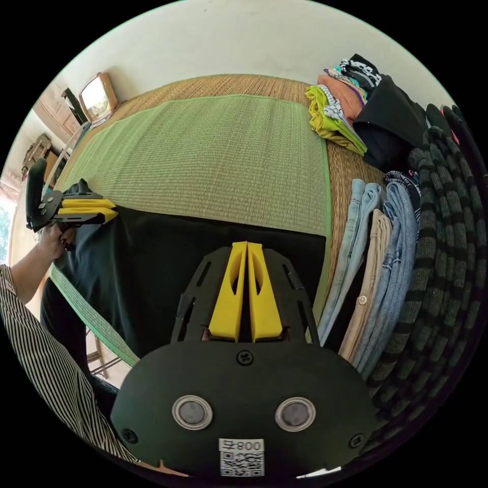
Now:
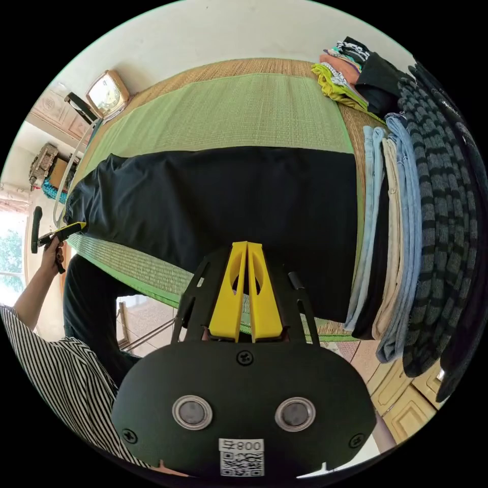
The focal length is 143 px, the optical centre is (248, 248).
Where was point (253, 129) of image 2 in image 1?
[208, 186]
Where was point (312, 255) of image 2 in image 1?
hidden
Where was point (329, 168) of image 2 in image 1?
[291, 251]
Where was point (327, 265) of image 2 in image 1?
hidden
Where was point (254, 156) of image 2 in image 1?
[200, 231]
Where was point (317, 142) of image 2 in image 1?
[285, 210]
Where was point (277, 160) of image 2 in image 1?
[226, 238]
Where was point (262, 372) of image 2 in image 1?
on the gripper
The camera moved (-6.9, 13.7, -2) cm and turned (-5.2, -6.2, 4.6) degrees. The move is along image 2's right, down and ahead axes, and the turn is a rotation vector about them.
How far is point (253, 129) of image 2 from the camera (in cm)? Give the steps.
In image 1: (208, 186)
Lens distortion: too large to triangulate
Depth: about 26.0 cm
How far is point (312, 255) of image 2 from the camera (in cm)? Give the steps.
In image 1: hidden, so can't triangulate
Depth: about 23.2 cm
